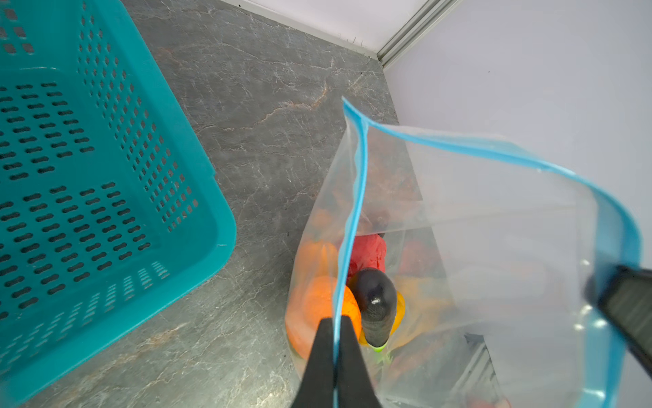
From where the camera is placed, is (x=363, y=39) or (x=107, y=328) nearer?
(x=107, y=328)

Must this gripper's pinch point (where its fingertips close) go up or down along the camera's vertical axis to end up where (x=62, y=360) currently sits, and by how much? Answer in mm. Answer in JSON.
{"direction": "down", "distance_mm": 24}

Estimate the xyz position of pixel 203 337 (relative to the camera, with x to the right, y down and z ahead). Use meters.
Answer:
(-0.131, 0.132, 0.236)

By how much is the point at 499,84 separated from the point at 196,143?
0.56 m

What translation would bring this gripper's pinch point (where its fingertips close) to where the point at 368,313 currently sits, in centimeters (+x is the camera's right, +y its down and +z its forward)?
(3.2, 3.5, 9.2)

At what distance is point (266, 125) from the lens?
343 millimetres

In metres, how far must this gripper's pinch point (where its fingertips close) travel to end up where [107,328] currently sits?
0.13

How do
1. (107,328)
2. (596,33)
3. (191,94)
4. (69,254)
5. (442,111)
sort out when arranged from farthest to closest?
1. (442,111)
2. (596,33)
3. (191,94)
4. (69,254)
5. (107,328)

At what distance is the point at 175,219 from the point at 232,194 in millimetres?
83

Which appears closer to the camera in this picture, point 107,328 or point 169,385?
point 107,328

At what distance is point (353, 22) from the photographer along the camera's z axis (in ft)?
1.69

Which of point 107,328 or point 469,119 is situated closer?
point 107,328

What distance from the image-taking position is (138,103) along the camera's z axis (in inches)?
7.00

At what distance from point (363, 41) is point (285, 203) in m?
0.48

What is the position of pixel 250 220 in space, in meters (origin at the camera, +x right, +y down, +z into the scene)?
(-0.102, 0.023, 0.295)

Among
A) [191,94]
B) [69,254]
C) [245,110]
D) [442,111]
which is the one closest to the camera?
[69,254]

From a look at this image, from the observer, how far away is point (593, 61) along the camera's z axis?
14.81 inches

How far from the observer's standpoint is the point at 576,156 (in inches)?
15.87

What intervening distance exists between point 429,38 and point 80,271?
0.71 metres

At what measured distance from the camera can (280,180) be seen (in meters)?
0.34

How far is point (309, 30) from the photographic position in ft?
1.54

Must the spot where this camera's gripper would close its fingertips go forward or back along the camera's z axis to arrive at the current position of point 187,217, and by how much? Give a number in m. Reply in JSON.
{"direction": "forward", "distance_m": 0.102}

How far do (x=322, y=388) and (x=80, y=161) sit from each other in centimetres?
28.6

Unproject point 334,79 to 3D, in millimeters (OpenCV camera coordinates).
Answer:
(10, -231, 468)

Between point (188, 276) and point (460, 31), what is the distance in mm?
652

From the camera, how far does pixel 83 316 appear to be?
14.5 cm

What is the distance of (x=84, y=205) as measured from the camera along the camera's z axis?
205mm
